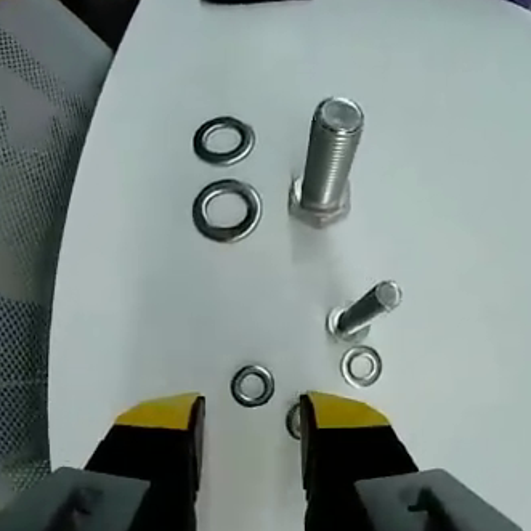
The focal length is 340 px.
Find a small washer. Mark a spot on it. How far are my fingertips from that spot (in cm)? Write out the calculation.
Where the fingertips would meet: at (264, 386), depth ≈ 12.8 cm
Small washer: at (254, 369), depth ≈ 14.5 cm
Forward = object depth - fingertip depth = 14.5 - 12.8 = 1.7 cm
Right of the fingertips ≈ -0.3 cm
Down from the fingertips ≈ -0.1 cm
Distance = sqrt(forward^2 + right^2 + down^2) = sqrt(1.7^2 + (-0.3)^2 + (-0.1)^2) = 1.7 cm
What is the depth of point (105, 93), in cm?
22.2
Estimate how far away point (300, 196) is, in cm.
16.4
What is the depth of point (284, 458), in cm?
12.9
